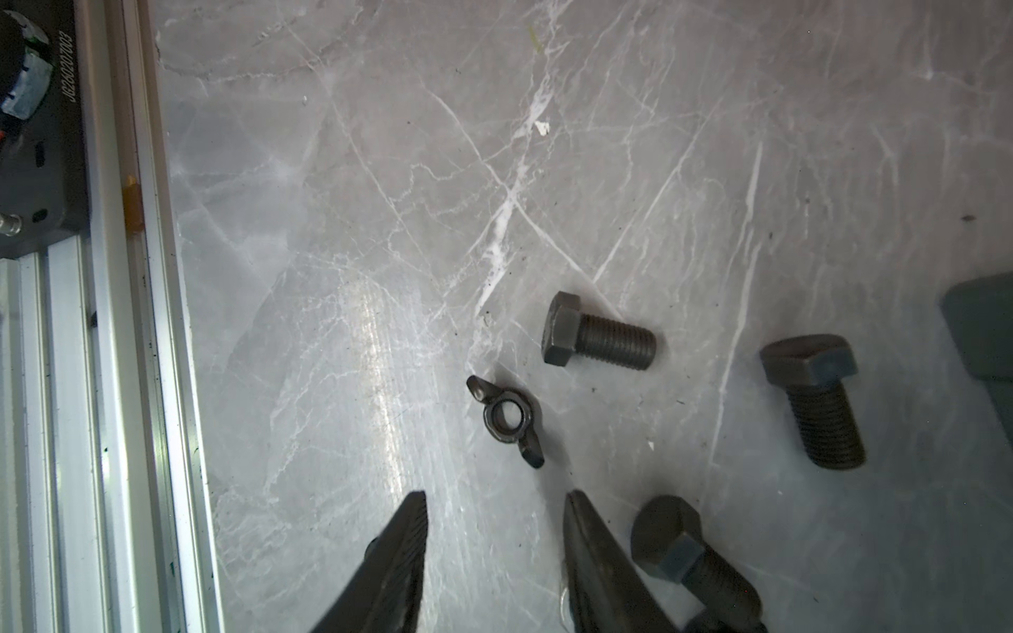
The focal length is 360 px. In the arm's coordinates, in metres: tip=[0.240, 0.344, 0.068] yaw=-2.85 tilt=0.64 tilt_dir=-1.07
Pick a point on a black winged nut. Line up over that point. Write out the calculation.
Black winged nut: at (509, 420)
Going straight down, the gripper lands at: (511, 456)
Error right in the picture: about -0.001 m
Error up in the picture: about 0.014 m
Picture right, in the arm's axes = (cos(yaw), sin(yaw)) = (cos(-2.85), sin(-2.85)) = (-0.958, -0.287)
Picture up, in the arm's axes = (-sin(yaw), cos(yaw)) = (0.287, -0.958)
Move = error right * picture right + error up * picture up = -0.001 * (-0.958, -0.287) + 0.014 * (0.287, -0.958) = (0.005, -0.013) m
Target = tip + move = (0.240, 0.344) + (0.005, -0.013) = (0.245, 0.331) m
Length of the move = sqrt(0.005^2 + (-0.013)^2) = 0.014 m
Lined up to begin with (within 0.02 m)? 0.014 < 0.02, so yes
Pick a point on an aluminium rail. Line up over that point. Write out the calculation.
Aluminium rail: at (125, 328)
Going straight down, the gripper lands at: (511, 456)
Error right in the picture: about -0.216 m
Error up in the picture: about 0.053 m
Picture right, in the arm's axes = (cos(yaw), sin(yaw)) = (cos(-2.85), sin(-2.85)) = (-0.958, -0.287)
Picture up, in the arm's axes = (-sin(yaw), cos(yaw)) = (0.287, -0.958)
Move = error right * picture right + error up * picture up = -0.216 * (-0.958, -0.287) + 0.053 * (0.287, -0.958) = (0.222, 0.011) m
Target = tip + move = (0.240, 0.344) + (0.222, 0.011) = (0.462, 0.355) m
Length of the move = sqrt(0.222^2 + 0.011^2) = 0.222 m
Lined up to begin with (within 0.02 m)? 0.222 >= 0.02, so no
